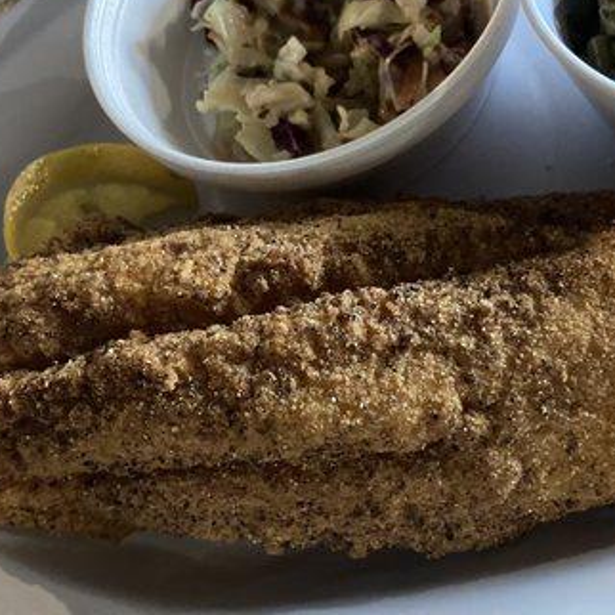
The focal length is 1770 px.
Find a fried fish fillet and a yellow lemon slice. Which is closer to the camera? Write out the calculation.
Fried fish fillet: pixel (247, 274), depth ~ 37.2 cm
Yellow lemon slice: pixel (86, 193), depth ~ 43.0 cm
Depths: 37.2 < 43.0
Closer: fried fish fillet
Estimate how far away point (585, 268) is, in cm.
35.9
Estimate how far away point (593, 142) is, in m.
0.420
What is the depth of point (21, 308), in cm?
37.2
